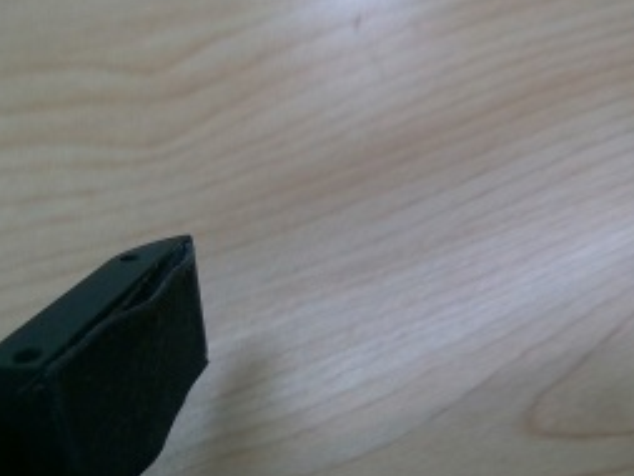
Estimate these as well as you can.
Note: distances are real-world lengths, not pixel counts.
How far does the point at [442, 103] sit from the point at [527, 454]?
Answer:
About 88 millimeters.
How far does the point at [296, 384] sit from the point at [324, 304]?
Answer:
About 18 millimeters.
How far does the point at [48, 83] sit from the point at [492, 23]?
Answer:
About 123 millimeters.
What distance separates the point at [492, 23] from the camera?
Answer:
About 152 millimeters.
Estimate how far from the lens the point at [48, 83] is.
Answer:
About 158 millimeters.
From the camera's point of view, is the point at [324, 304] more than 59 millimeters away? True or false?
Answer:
True.
